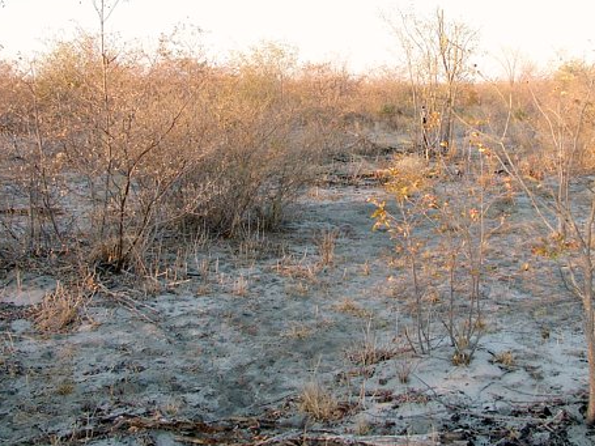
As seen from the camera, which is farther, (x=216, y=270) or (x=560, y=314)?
(x=216, y=270)

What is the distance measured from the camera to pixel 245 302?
5.02 m

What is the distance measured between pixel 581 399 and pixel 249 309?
8.19 feet

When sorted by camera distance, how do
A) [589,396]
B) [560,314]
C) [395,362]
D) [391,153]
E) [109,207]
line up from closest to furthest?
[589,396] < [395,362] < [560,314] < [109,207] < [391,153]

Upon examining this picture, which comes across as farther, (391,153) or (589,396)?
(391,153)

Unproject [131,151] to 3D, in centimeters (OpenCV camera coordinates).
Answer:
(-137, -60, 535)

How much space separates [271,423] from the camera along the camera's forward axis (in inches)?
126

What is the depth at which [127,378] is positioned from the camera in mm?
3832

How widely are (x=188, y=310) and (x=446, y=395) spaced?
2181 mm

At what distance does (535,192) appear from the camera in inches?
355

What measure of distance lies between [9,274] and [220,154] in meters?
2.18

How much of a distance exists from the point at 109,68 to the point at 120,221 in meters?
1.28

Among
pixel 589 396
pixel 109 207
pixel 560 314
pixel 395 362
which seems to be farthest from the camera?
pixel 109 207

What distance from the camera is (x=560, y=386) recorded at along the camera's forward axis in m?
3.42

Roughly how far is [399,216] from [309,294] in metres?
2.95

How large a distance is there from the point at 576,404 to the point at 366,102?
45.1ft

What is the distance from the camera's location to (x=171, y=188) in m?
6.29

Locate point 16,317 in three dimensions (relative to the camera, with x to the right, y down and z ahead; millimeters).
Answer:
(-1973, 659, 4658)

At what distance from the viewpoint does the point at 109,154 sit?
523 centimetres

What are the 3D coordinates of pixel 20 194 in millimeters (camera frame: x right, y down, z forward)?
(-2446, -260, 5803)

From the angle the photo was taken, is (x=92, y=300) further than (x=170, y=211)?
No

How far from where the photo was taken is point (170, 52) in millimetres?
5813

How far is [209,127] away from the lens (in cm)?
625
